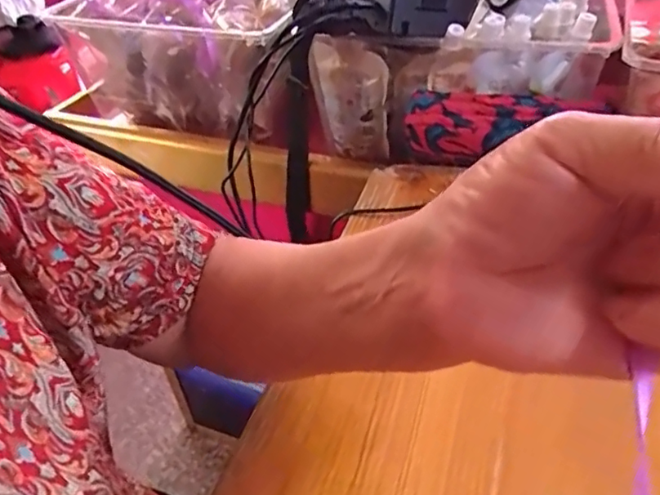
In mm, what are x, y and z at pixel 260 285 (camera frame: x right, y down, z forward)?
(-36, 20, 290)

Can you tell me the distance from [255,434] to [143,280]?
0.109m

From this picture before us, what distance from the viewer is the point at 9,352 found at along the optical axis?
22.9cm

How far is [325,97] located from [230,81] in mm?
112

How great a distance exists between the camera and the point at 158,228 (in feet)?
0.973

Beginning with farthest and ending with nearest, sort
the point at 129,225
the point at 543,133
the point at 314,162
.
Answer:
the point at 314,162, the point at 129,225, the point at 543,133

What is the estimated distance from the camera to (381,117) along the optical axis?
23.42 inches

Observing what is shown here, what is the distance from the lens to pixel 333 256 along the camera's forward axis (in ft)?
0.835

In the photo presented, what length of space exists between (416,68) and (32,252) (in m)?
0.444

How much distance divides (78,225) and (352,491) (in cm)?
18.7

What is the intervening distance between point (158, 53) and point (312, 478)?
1.708 ft

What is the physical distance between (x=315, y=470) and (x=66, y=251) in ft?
0.550

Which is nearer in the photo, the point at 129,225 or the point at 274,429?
the point at 129,225

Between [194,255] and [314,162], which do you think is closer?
[194,255]

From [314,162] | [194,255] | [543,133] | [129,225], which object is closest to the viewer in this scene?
[543,133]

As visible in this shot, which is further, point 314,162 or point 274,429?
point 314,162

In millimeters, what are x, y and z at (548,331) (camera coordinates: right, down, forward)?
(69, 26, 175)

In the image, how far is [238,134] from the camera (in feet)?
1.970

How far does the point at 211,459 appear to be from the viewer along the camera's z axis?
1.182 m

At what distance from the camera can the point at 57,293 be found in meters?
0.257

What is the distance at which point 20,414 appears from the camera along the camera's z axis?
0.231m

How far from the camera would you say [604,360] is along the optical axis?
172 mm

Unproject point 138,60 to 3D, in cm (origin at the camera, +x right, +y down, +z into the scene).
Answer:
(-22.9, -22.4, 66.7)
